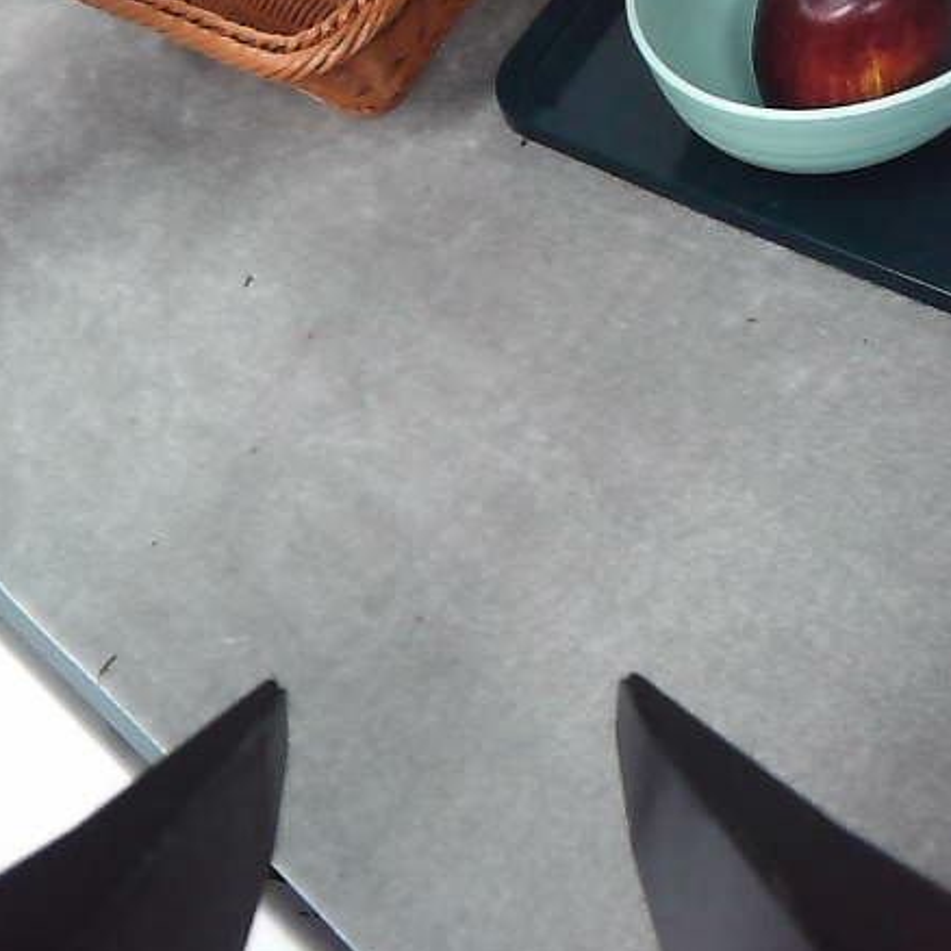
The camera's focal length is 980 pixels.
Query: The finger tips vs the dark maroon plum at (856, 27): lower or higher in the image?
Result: In the image, the finger tips appear lower than the dark maroon plum at (856, 27).
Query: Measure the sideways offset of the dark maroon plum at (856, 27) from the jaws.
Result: It's 0.116 meters to the right.
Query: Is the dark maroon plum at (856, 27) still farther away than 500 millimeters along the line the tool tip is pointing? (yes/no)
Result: No
